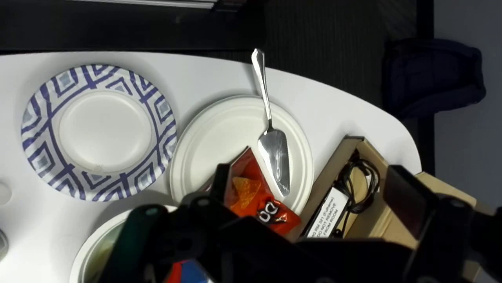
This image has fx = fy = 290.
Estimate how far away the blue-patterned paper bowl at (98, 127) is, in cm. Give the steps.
True size ~ 14.6 cm
Edge pixels: (77, 198), (119, 67)
Size in pixels = sqrt((119 - 77)**2 + (198 - 67)**2) = 138 px
Depth = focal length * true size / size in pixels = 290 * 14.6 / 138 = 30.7 cm
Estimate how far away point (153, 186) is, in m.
0.368
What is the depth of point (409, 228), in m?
0.135
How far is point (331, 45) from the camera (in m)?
1.321
